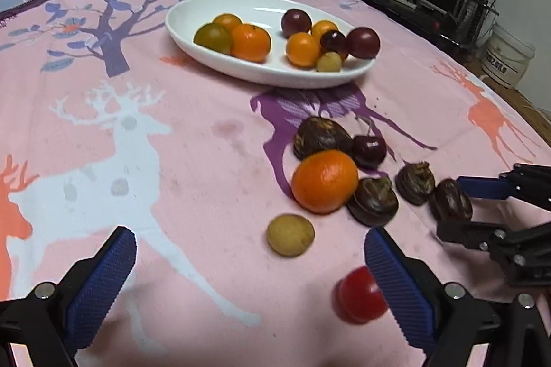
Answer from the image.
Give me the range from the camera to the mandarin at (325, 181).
Approx. 16.7 cm.
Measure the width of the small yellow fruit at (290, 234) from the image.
Approx. 2.7 cm.
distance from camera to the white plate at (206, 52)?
Approx. 24.5 cm.
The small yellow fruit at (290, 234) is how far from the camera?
Approx. 15.1 cm.
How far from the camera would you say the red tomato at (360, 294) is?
Approx. 12.6 cm.
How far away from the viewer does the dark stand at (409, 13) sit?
Approx. 101.2 cm.
